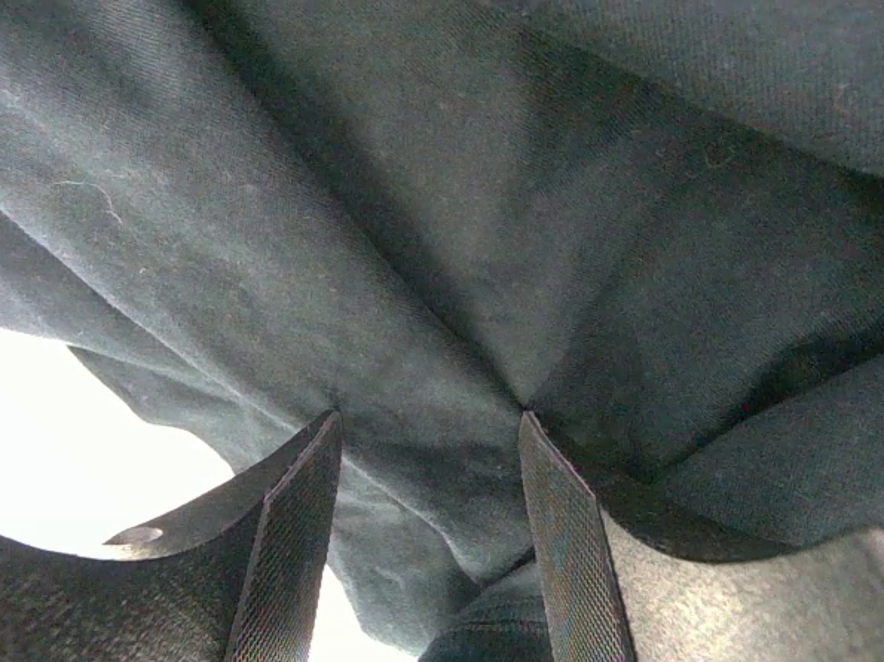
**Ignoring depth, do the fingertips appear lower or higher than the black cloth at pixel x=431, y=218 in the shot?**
lower

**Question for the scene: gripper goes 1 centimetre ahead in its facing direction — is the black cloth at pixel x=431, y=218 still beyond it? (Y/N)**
Y

